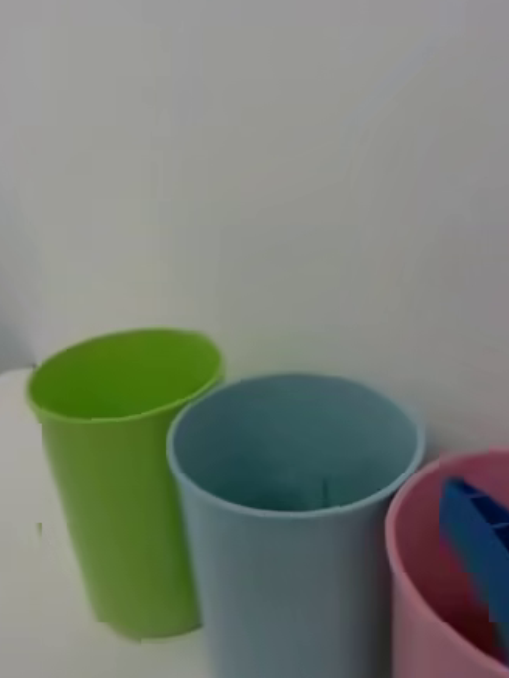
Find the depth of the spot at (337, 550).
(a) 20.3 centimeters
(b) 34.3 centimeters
b
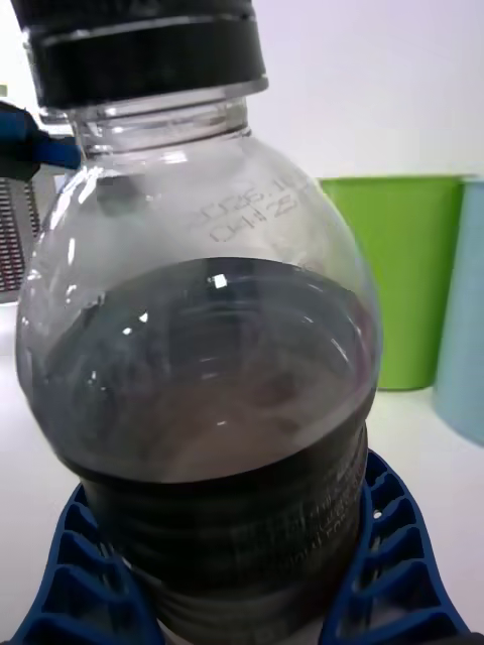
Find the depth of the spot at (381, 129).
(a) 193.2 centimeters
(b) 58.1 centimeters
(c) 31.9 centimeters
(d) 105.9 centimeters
b
